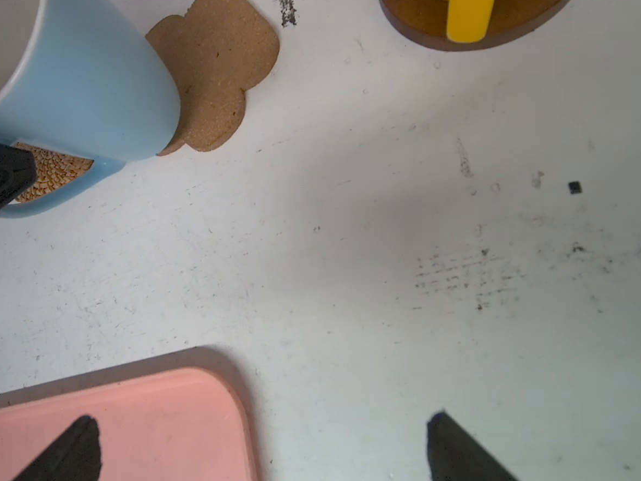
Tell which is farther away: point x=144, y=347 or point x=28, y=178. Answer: Point x=144, y=347.
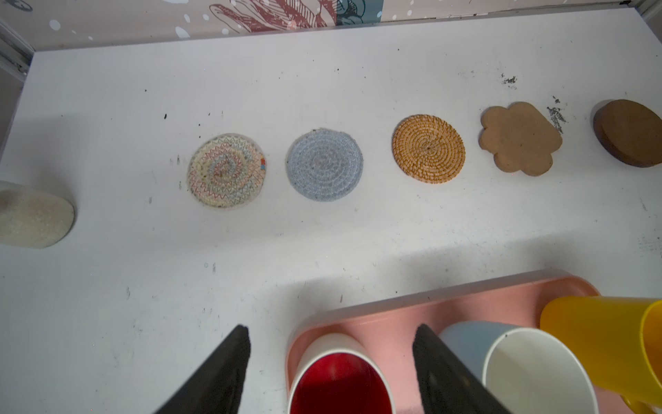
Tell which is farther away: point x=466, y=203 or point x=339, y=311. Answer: Point x=466, y=203.
